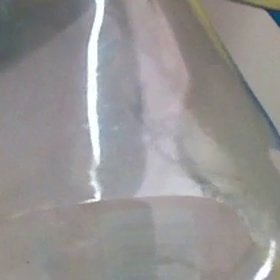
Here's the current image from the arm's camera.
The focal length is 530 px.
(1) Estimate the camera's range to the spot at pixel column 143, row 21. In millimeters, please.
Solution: About 54 mm.
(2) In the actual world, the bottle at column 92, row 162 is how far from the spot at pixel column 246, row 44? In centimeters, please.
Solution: It comes to 64.7 cm.
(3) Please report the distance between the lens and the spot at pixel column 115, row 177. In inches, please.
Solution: 1.9 in, roughly.
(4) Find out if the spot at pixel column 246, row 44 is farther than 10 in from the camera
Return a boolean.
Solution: true
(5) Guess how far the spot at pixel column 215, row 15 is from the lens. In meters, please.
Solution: Roughly 0.666 m from the viewpoint.
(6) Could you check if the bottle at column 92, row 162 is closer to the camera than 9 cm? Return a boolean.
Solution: true
